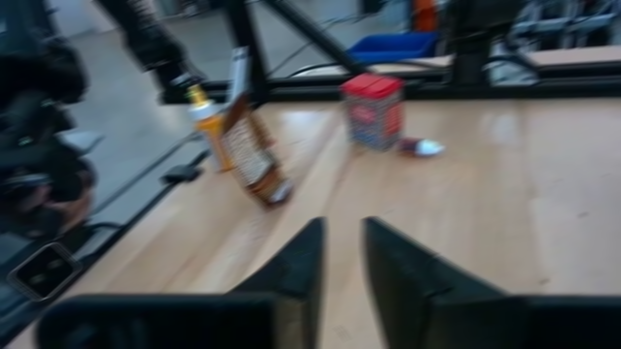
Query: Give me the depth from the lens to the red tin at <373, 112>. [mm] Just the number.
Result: 378
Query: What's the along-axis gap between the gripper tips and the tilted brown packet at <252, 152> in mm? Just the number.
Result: 226
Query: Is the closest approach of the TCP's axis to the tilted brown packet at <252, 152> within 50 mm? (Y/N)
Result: N
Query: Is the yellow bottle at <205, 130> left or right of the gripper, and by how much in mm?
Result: 149 to the left
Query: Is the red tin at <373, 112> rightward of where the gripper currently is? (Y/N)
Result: Y
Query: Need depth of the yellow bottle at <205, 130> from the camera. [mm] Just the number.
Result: 405
